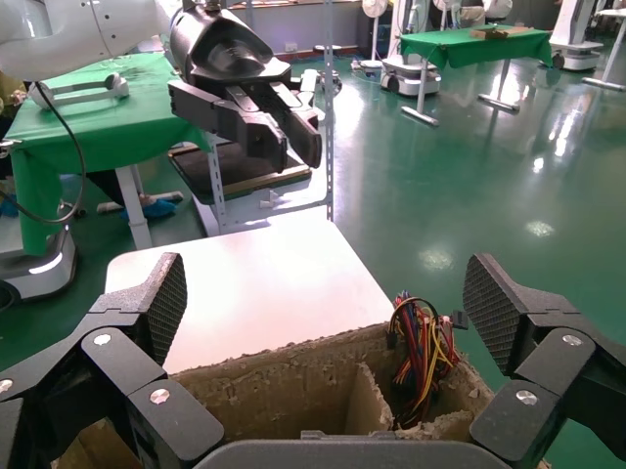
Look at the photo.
Operator: Which sits closer to the camera, pixel (x=226, y=316) or pixel (x=284, y=194), in this frame?
Robot: pixel (x=226, y=316)
Operator: Check if pixel (x=486, y=196) is closer to camera than pixel (x=510, y=260).
Robot: No.
Operator: Say the depth of pixel (x=442, y=275). Measure in metres. Leave out the unit.
Robot: 2.01
Operator: Along the viewing direction, how far away is pixel (x=314, y=353) in metres? Leave out the unit.
Robot: 0.45
Operator: Where along the depth axis is pixel (x=301, y=233), counting from the camera in metres? Leave out the unit.
Robot: 1.14
